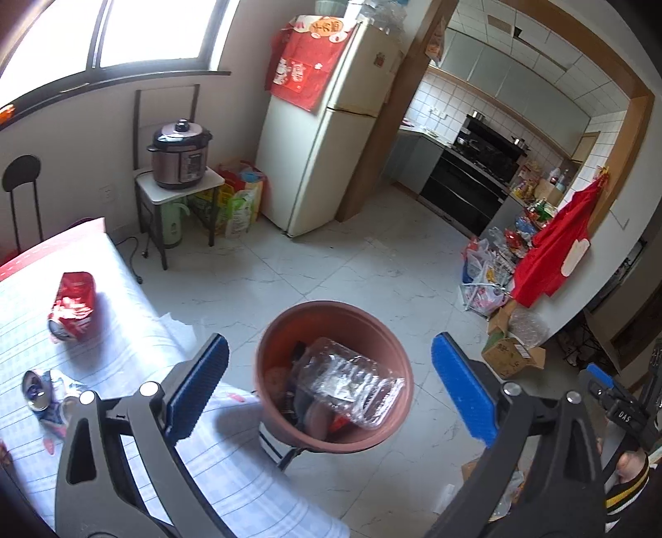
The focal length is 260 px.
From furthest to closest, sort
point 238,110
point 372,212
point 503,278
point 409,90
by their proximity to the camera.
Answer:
point 372,212, point 503,278, point 409,90, point 238,110

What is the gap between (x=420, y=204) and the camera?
2924 millimetres

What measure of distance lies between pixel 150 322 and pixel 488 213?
310.6cm

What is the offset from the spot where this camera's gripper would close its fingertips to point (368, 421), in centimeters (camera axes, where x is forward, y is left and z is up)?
(21.9, -5.9, -21.2)

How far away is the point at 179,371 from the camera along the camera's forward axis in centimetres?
7.6

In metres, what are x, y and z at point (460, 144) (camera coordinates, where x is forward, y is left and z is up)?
(2.514, -1.543, 1.453)

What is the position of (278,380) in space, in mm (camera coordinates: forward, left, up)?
(402, 91, -198)

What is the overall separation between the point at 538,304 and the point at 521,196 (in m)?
1.579

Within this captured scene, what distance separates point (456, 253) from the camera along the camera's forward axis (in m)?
2.348

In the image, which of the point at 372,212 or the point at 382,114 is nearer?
the point at 382,114

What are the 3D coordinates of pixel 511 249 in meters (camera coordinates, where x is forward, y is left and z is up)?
(2.019, -1.743, 0.156)

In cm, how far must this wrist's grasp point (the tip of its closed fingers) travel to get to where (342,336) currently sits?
36.5

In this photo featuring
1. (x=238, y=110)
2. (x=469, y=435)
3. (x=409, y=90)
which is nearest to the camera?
(x=469, y=435)

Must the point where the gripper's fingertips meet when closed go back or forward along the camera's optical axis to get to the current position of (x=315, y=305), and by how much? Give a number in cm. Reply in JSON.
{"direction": "forward", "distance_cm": 29.8}

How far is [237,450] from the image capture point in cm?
18.9

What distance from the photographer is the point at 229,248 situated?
140.2cm

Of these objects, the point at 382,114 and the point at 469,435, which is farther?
the point at 382,114

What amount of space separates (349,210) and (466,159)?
5.363 ft

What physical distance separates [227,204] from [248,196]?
0.131 m

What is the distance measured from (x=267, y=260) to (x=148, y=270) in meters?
0.692

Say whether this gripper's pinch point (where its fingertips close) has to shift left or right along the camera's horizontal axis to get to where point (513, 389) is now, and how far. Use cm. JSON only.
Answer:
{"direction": "right", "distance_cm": 6.2}

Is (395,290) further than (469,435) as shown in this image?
Yes

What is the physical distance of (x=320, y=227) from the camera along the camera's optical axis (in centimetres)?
184.5

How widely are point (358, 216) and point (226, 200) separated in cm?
118.3

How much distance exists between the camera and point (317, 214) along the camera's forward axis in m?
1.675

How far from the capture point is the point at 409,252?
204.1cm

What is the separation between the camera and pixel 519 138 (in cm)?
224.8
